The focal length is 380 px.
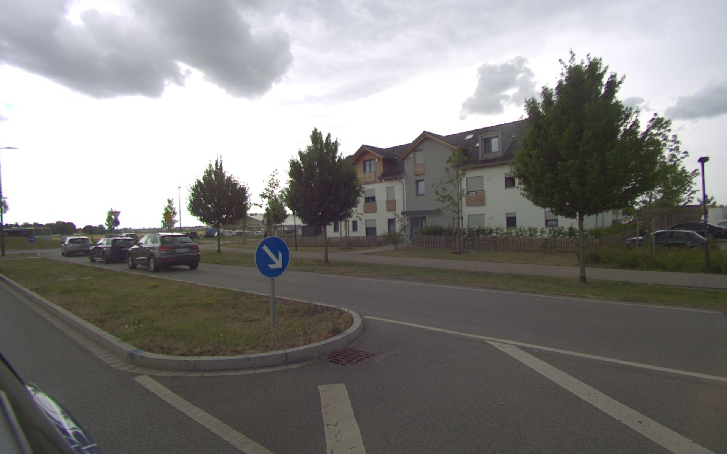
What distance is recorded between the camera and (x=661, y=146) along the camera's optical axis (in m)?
10.1

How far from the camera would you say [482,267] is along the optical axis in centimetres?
1697

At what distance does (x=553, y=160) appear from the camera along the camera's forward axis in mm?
11468

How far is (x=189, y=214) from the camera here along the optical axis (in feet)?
90.0

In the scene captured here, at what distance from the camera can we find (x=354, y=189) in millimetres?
20436

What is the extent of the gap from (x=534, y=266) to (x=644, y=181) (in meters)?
6.67

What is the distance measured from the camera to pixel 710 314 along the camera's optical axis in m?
6.14

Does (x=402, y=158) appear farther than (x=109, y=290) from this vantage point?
Yes

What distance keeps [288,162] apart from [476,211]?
52.3 ft

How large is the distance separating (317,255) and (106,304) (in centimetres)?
1848

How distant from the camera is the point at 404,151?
1301 inches

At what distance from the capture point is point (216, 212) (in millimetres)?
27576

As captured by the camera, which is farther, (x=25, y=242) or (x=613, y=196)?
(x=25, y=242)

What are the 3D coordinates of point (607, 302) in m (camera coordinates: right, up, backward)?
(4.83, -1.44, -7.30)

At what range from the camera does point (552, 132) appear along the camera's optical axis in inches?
451

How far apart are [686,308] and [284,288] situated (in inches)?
334

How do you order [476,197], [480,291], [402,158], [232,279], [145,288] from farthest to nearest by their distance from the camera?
1. [402,158]
2. [476,197]
3. [232,279]
4. [145,288]
5. [480,291]

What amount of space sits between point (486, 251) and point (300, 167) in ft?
42.3

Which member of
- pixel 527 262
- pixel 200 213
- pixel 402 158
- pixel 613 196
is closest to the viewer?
pixel 613 196

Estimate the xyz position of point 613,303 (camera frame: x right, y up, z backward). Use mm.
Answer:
(4871, -1432, -7183)

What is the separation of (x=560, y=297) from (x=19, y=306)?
1146 cm

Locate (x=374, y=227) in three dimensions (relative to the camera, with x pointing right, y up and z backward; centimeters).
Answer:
(157, -13, -3651)

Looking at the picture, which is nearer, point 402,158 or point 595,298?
point 595,298
